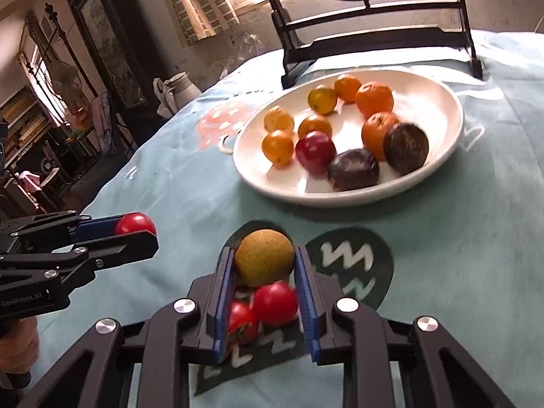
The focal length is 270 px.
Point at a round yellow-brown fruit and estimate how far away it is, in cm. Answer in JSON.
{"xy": [264, 260], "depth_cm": 11.1}
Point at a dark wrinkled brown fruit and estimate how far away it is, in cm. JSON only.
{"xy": [406, 145], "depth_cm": 19.1}
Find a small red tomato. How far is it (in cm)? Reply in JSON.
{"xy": [242, 318], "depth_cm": 15.6}
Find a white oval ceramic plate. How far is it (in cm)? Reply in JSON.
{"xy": [426, 102], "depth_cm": 26.3}
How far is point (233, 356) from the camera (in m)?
0.159
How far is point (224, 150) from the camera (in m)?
0.367
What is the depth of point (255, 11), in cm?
103.6
